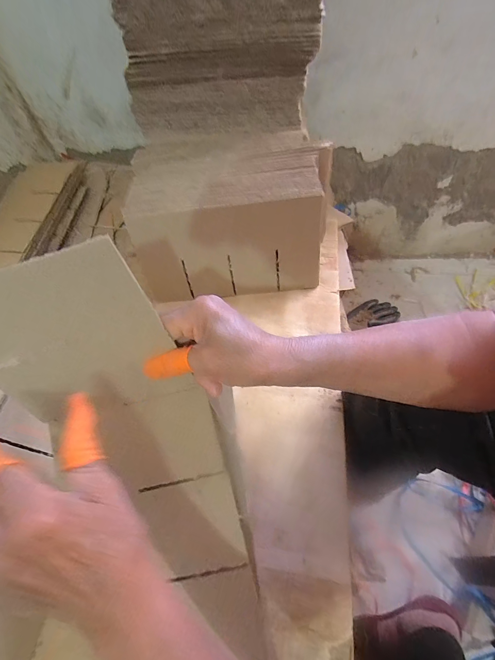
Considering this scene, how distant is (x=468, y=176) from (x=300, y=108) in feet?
1.922

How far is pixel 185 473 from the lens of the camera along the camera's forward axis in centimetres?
29.6

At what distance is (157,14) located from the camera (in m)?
0.442

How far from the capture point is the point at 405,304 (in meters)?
0.994

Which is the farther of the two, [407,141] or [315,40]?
[407,141]

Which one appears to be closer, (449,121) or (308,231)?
(308,231)

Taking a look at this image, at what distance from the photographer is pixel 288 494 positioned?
404 millimetres

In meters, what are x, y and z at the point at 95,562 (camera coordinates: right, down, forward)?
(-0.090, 0.138, 0.182)

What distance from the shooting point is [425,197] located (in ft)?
2.959

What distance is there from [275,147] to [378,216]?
577mm

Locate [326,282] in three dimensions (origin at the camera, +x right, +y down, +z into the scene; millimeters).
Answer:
(150, -90, 587)

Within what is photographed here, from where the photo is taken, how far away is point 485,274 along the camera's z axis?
3.371 feet

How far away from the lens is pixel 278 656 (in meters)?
0.327

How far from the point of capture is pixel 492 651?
1.793ft

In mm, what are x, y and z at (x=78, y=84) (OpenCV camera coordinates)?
(-373, -541, 678)

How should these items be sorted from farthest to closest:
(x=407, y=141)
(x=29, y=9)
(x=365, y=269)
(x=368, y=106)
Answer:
1. (x=365, y=269)
2. (x=407, y=141)
3. (x=368, y=106)
4. (x=29, y=9)

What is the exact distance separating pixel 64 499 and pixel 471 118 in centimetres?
104.5

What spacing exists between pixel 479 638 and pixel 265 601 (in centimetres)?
52.3

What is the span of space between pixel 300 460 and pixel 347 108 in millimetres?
779

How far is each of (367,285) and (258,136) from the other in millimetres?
642

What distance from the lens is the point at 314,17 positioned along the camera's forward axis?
0.431 m

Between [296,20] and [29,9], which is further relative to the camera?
[29,9]

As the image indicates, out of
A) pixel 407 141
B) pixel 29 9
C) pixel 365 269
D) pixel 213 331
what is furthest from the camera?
pixel 365 269
